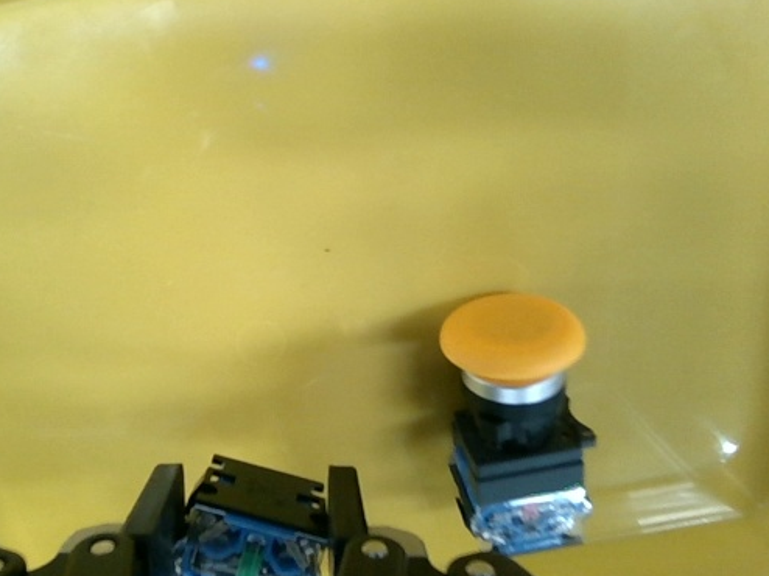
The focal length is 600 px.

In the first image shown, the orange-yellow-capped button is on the right.
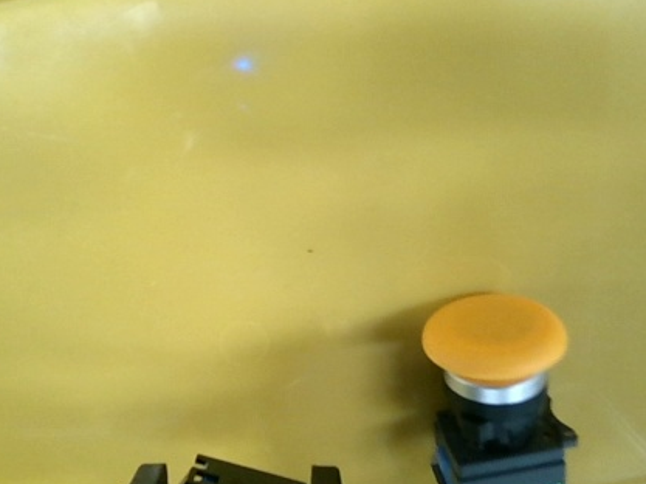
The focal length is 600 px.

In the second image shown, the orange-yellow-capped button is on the right.
